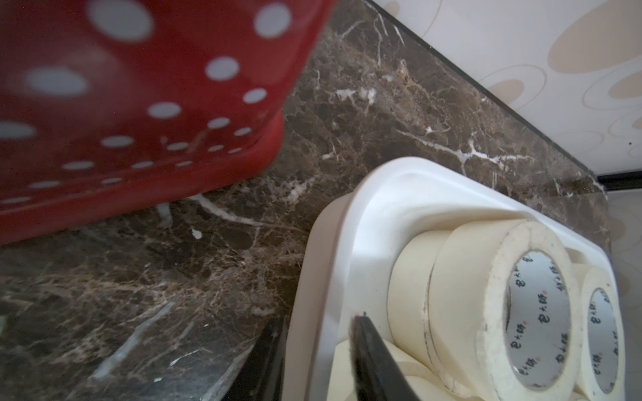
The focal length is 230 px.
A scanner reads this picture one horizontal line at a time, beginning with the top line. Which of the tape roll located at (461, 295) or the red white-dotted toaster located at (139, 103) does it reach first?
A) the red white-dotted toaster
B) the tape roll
A
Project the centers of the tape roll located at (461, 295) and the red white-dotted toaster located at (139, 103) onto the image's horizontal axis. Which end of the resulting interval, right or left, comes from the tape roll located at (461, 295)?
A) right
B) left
A
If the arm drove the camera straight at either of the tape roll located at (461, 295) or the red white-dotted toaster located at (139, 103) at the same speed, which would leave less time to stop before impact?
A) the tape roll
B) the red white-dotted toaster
B
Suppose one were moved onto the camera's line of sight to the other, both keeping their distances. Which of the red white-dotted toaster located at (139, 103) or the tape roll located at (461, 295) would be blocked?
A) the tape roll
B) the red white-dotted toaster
A
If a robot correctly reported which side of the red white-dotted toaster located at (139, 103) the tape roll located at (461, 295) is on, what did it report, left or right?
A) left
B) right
B
